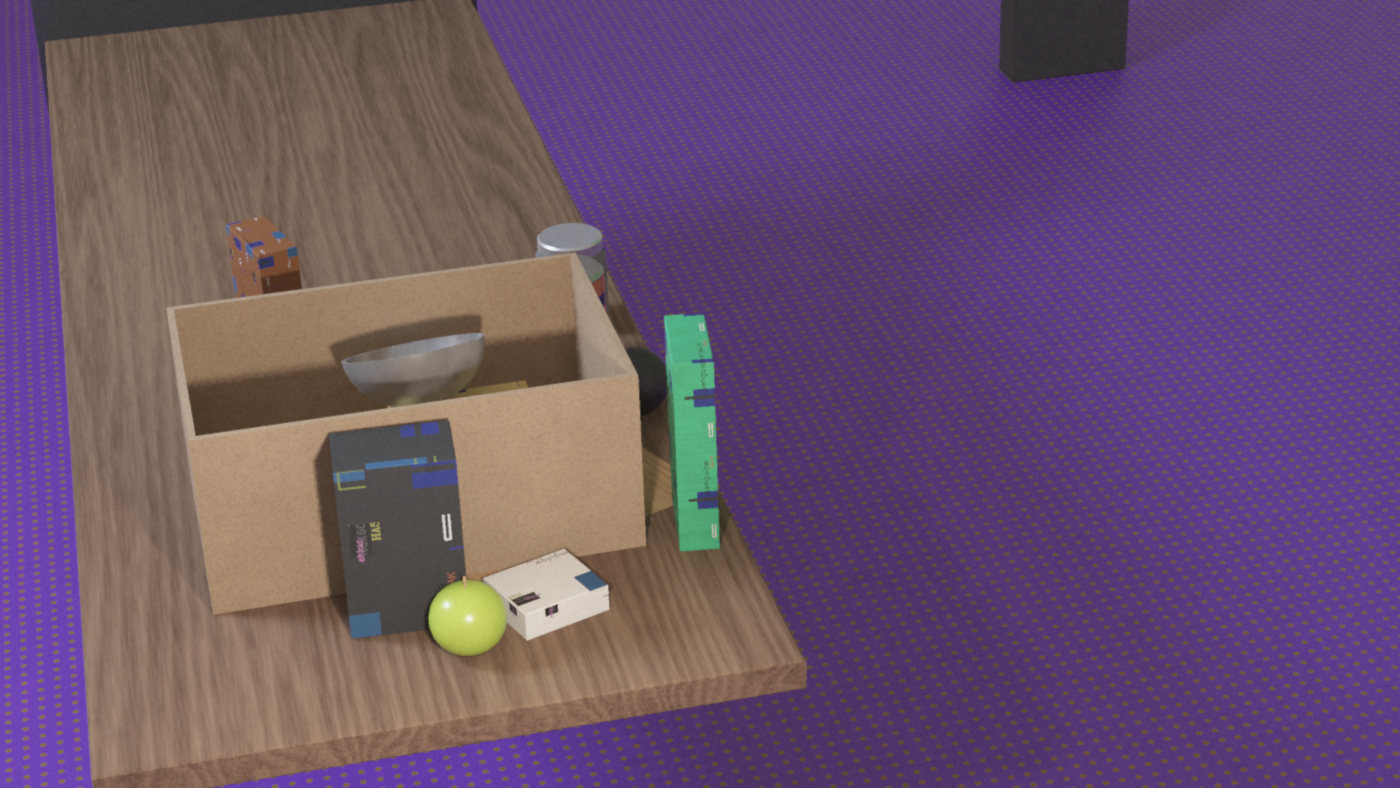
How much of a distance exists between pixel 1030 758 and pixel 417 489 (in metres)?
1.310

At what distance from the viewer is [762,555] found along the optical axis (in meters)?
3.635

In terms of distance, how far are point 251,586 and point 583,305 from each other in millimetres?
412

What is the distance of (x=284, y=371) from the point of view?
2.406 m

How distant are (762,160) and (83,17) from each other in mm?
1692

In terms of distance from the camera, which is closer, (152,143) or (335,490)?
(335,490)

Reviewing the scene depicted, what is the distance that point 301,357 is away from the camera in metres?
2.404

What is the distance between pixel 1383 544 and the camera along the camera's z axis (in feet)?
11.844

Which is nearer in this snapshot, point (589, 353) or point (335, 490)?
point (335, 490)

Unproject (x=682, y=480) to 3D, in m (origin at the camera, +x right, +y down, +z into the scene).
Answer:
(-0.015, 0.075, 2.244)

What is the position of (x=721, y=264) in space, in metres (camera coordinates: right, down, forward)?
(0.037, -0.224, 4.481)

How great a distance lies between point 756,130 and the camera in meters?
5.010

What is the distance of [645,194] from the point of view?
4.756 m

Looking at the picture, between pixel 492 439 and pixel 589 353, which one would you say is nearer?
pixel 492 439

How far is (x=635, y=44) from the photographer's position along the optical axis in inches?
214.44

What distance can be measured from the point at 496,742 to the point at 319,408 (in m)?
0.937

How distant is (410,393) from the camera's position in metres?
2.297
